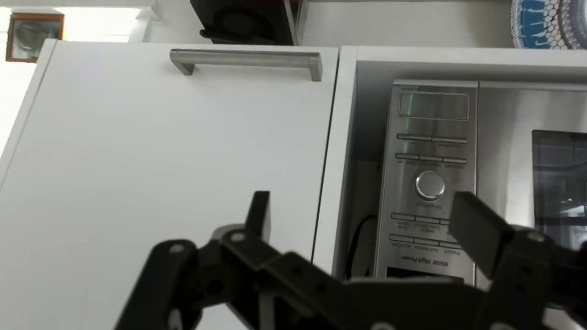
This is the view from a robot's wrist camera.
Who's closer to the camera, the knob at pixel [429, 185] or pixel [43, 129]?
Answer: the knob at pixel [429, 185]
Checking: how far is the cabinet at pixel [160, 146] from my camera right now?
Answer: approx. 38.2 centimetres
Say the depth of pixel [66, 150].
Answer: approx. 39.5 centimetres
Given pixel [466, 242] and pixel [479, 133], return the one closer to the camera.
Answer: pixel [466, 242]
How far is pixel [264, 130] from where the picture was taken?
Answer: approx. 36.8 centimetres
